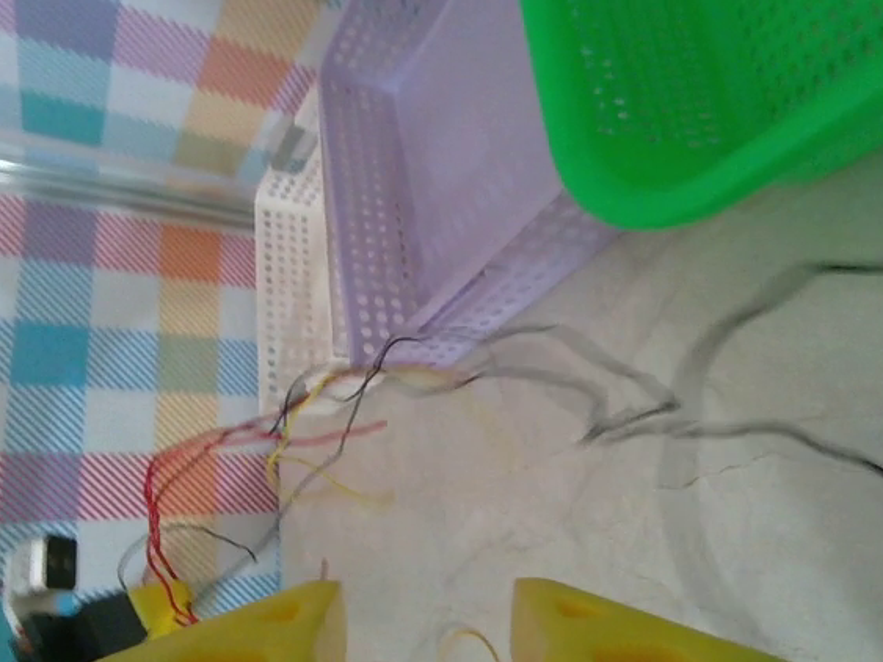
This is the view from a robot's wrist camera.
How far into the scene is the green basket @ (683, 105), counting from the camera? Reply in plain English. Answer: Depth: 28.4 centimeters.
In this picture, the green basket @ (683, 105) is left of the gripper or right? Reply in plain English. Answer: Hmm, right.
